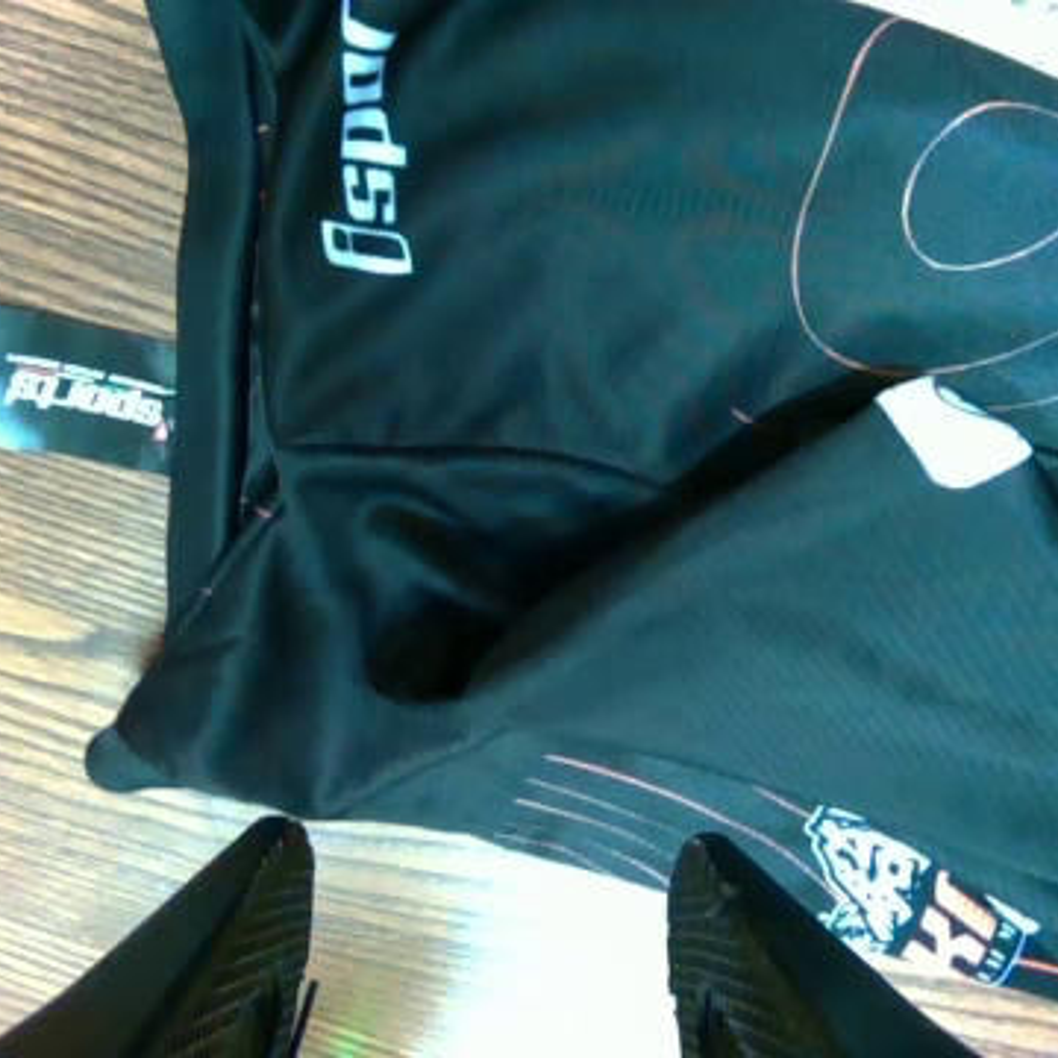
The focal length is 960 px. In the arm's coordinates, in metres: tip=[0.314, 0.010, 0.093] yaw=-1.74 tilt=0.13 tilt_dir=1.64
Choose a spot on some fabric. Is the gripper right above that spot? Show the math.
Fabric: pixel (621, 598)
Going straight down, the gripper lands at: (558, 480)
Gap right in the image: about 0.013 m
Gap up in the image: about -0.019 m
Image right, in the arm's axes = (cos(yaw), sin(yaw)) = (cos(-1.74), sin(-1.74)) = (-0.168, -0.986)
Image up, in the arm's axes = (-sin(yaw), cos(yaw)) = (0.986, -0.168)
Move = gap right * image right + gap up * image up = 0.013 * (-0.168, -0.986) + (-0.019) * (0.986, -0.168) = (-0.021, -0.010) m
Target = tip + move = (0.314, 0.010) + (-0.021, -0.010) = (0.293, 0.000) m
Length of the move = sqrt((-0.021)^2 + (-0.010)^2) = 0.023 m
Lined up (within 0.02 m)? 0.023 >= 0.02, so no
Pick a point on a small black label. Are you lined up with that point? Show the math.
Small black label: pixel (66, 380)
Going straight down, the gripper lands at: (558, 480)
Gap right in the image: about -0.098 m
Gap up in the image: about 0.011 m
Image right, in the arm's axes = (cos(yaw), sin(yaw)) = (cos(-1.74), sin(-1.74)) = (-0.168, -0.986)
Image up, in the arm's axes = (-sin(yaw), cos(yaw)) = (0.986, -0.168)
Move = gap right * image right + gap up * image up = -0.098 * (-0.168, -0.986) + 0.011 * (0.986, -0.168) = (0.027, 0.095) m
Target = tip + move = (0.314, 0.010) + (0.027, 0.095) = (0.341, 0.105) m
Length of the move = sqrt(0.027^2 + 0.095^2) = 0.099 m
Lined up (within 0.02 m)? 0.099 >= 0.02, so no
